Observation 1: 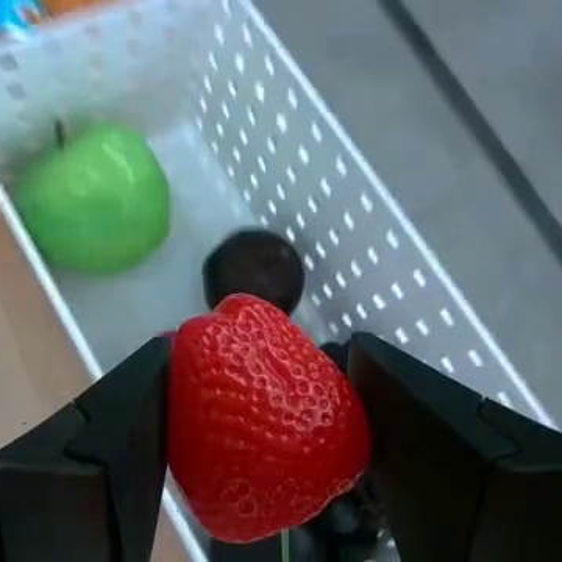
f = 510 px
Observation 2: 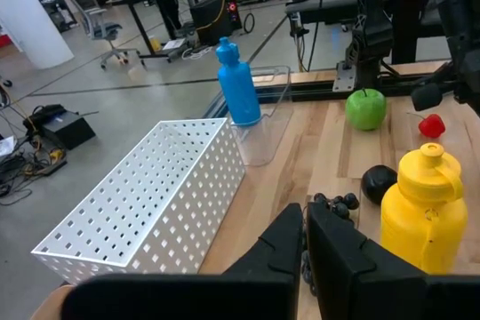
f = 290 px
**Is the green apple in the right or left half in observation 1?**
left

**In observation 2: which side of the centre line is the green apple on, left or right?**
right

